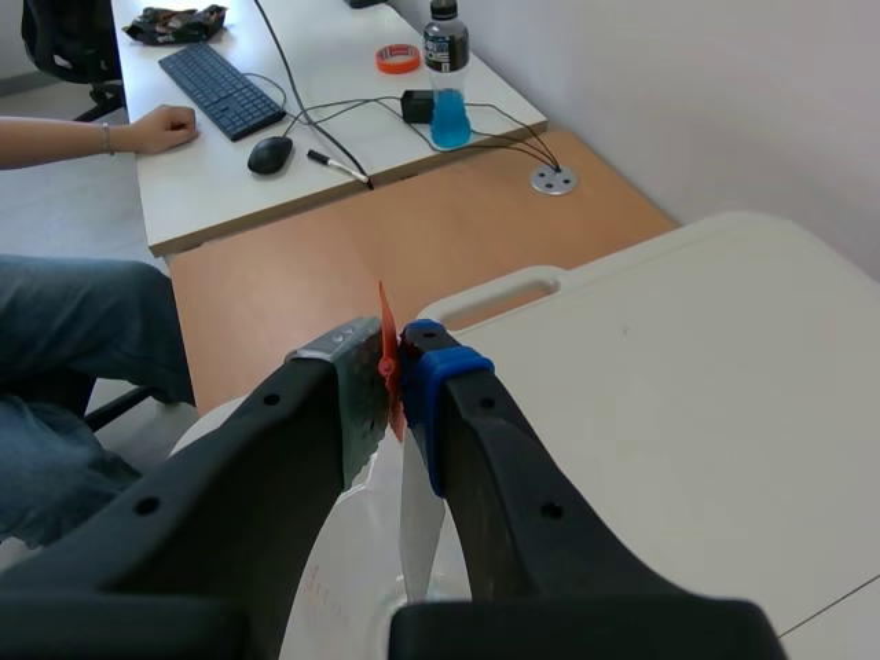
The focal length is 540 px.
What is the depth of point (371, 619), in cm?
28.1
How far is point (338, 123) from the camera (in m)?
0.975
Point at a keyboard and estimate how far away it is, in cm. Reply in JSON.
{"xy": [227, 96], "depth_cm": 102.9}
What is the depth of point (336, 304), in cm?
72.1
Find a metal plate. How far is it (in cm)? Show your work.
Pixel: (552, 182)
Edge pixels: (531, 180), (576, 180)
Size in pixels = 576 − 531 = 45 px
Real size ≈ 7.1 cm
Depth = focal length × real size / size in pixels = 540 × 7.1 / 45 = 85.2 cm
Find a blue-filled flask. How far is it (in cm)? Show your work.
Pixel: (447, 40)
Edge pixels: (430, 74), (466, 73)
Size in pixels = √((466 − 430)² + (74 − 73)²) = 36 px
Real size ≈ 5.5 cm
Depth = focal length × real size / size in pixels = 540 × 5.5 / 36 = 82.5 cm
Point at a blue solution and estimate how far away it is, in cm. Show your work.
Pixel: (450, 124)
Edge pixels: (451, 90), (451, 147)
Size in pixels = 147 − 90 = 57 px
Real size ≈ 9.0 cm
Depth = focal length × real size / size in pixels = 540 × 9.0 / 57 = 85.3 cm
